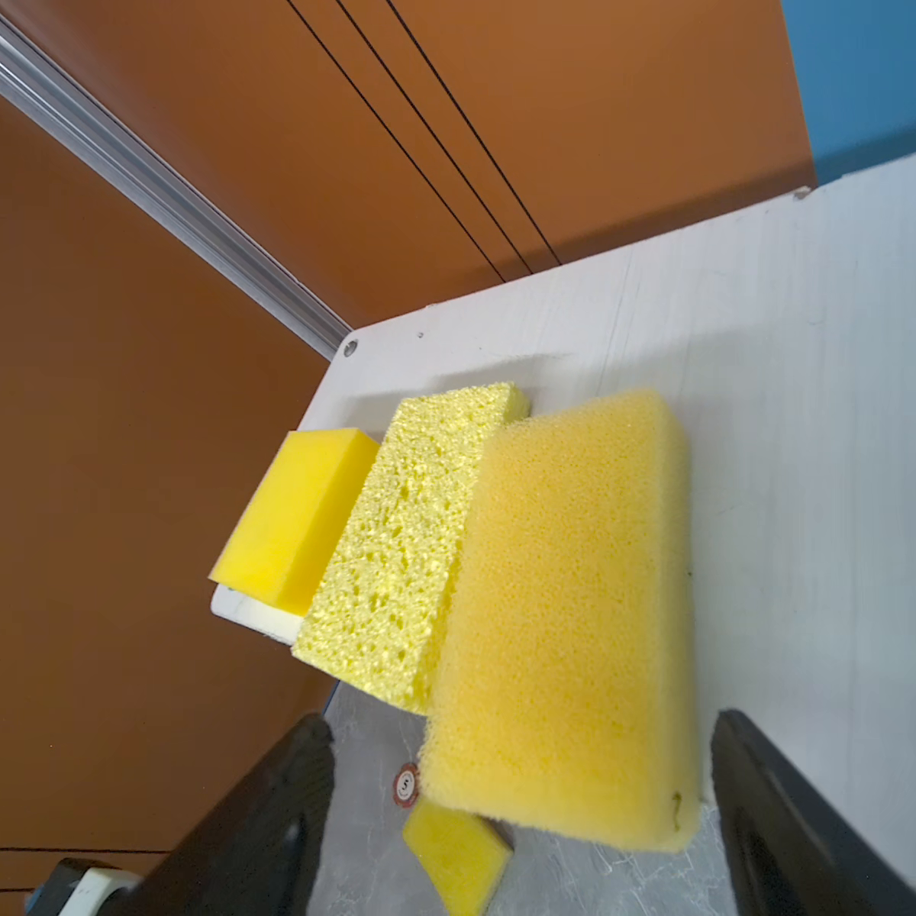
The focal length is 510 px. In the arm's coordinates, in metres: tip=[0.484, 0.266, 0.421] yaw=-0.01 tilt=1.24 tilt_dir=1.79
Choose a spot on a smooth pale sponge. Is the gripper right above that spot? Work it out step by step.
Smooth pale sponge: at (560, 730)
Spot straight below the gripper: (596, 767)
Gap right in the image ≈ -0.009 m
Gap up in the image ≈ 0.008 m
Image right, in the arm's axes = (cos(yaw), sin(yaw)) = (cos(-0.01), sin(-0.01)) = (1.000, -0.010)
Image up, in the arm's axes = (-sin(yaw), cos(yaw)) = (0.010, 1.000)
Move = gap right × image right + gap up × image up = -0.009 × (1.000, -0.010) + 0.008 × (0.010, 1.000) = (-0.009, 0.008) m
Goal = tip + move = (0.484, 0.266) + (-0.009, 0.008) = (0.475, 0.274) m
Distance to move = √((-0.009)² + 0.008²) = 0.012 m
Lined up (within 0.02 m)? 0.012 < 0.02, so yes
